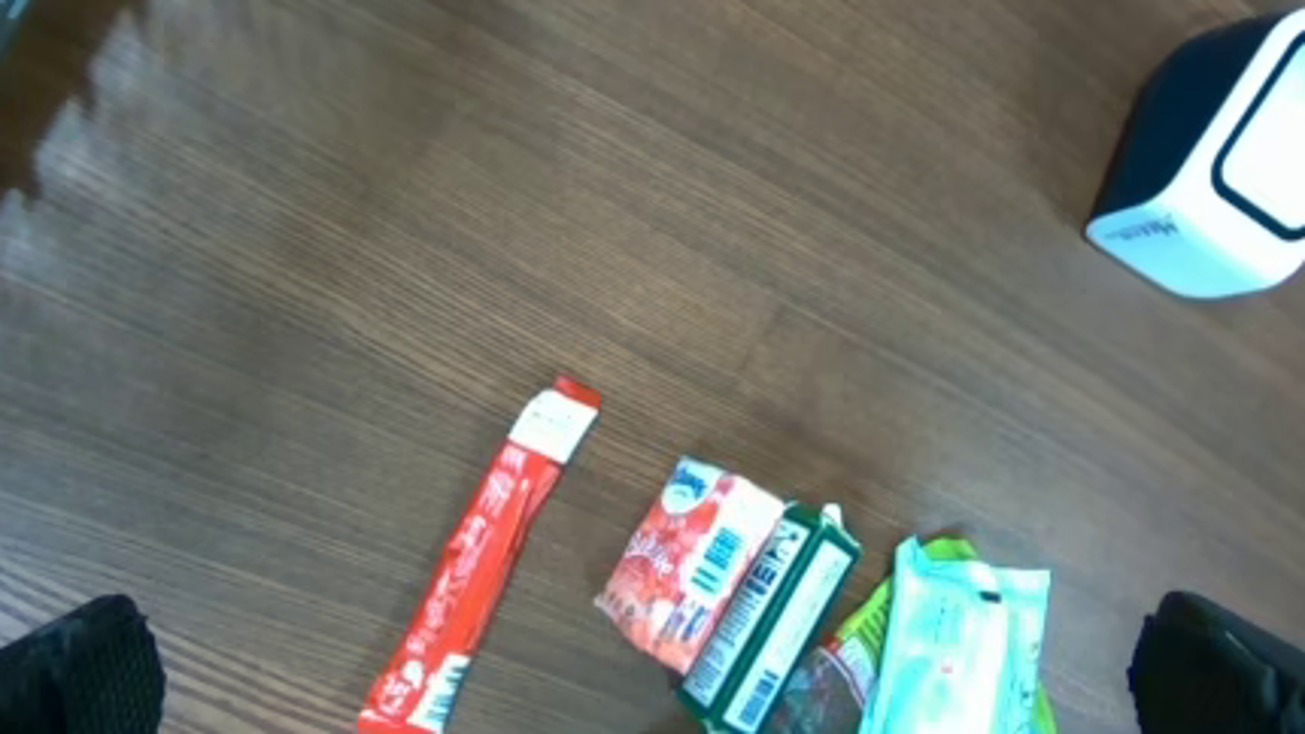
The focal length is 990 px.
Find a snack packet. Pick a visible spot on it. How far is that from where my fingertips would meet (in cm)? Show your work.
Where the fingertips would meet: pixel (641, 647), depth ≈ 9.5 cm
Snack packet: pixel (705, 526), depth ≈ 37.1 cm
Ahead = object depth − fingertip depth = 37.1 − 9.5 = 27.6 cm
Right of the fingertips ≈ 2.1 cm
Down from the fingertips ≈ 5.2 cm
Distance = √(ahead² + right² + down²) = √(27.6² + 2.1² + 5.2²) = 28.2 cm
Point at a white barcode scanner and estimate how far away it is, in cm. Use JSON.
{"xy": [1267, 116], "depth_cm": 43.5}
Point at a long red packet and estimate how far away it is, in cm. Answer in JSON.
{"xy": [411, 702], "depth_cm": 37.3}
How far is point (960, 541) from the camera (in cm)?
46.8
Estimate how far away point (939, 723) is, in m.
0.411
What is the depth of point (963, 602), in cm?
42.3
